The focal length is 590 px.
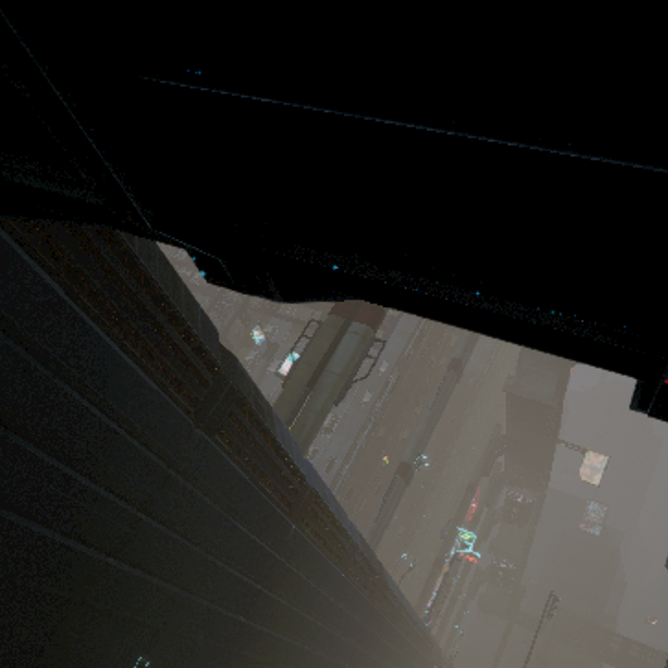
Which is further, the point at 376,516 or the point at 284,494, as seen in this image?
the point at 376,516

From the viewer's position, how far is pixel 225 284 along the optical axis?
1.88 meters

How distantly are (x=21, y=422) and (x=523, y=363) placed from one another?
5138 centimetres

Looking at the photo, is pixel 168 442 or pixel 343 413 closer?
pixel 168 442

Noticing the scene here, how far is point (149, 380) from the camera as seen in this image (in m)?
10.5

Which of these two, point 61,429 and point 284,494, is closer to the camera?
point 61,429

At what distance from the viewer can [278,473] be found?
16.3 meters

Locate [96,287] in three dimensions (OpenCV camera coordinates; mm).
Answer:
(-3561, -591, 9813)

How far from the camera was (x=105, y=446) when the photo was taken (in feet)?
32.4

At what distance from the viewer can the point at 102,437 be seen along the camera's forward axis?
32.0 ft

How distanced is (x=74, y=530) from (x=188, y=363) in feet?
12.5

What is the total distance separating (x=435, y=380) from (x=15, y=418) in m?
52.7

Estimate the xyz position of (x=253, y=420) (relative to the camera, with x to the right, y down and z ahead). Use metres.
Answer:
(-1.88, 2.14, 14.21)

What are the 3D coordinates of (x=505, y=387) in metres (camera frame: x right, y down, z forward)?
(16.92, 5.41, 56.44)

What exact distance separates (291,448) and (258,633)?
213 inches

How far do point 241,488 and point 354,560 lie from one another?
11.6m

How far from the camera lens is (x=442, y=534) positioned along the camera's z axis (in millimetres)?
60224

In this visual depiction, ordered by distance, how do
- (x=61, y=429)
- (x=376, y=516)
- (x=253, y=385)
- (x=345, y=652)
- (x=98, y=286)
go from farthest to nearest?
(x=376, y=516) > (x=345, y=652) > (x=253, y=385) > (x=98, y=286) > (x=61, y=429)

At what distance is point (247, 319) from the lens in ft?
171

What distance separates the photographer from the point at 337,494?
43.6 meters

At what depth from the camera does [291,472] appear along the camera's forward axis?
54.9 feet

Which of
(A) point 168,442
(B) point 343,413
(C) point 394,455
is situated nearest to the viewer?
(A) point 168,442

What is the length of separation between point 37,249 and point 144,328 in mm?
2274
